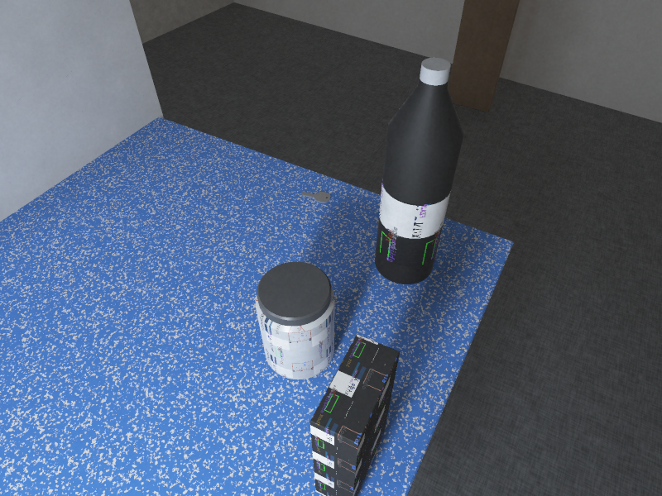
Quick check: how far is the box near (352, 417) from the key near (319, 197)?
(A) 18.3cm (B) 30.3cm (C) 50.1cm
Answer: C
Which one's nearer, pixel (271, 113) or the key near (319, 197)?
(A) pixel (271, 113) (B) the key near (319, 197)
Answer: B
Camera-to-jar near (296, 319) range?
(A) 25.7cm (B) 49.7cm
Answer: B
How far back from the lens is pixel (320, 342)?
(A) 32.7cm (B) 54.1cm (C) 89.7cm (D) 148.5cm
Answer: B
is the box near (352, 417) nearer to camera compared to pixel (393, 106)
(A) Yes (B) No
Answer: A
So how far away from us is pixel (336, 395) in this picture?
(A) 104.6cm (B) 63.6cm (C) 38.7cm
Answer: C
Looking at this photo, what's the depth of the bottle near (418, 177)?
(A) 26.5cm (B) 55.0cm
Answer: B
